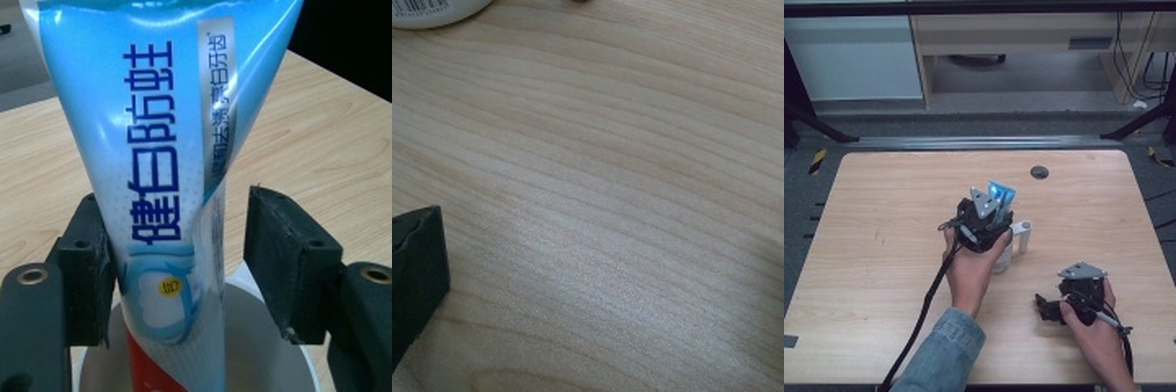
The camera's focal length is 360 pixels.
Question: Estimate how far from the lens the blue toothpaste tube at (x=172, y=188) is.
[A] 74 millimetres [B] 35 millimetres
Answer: A

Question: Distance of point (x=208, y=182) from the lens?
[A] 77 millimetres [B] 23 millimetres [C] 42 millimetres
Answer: A

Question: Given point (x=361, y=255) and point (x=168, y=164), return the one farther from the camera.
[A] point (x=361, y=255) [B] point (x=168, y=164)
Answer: A

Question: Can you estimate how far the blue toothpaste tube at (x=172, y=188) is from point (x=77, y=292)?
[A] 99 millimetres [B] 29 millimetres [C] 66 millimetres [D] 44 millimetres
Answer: B

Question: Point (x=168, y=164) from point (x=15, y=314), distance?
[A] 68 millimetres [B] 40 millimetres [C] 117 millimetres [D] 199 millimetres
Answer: B

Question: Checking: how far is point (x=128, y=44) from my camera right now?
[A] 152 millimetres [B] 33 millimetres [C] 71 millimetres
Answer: C

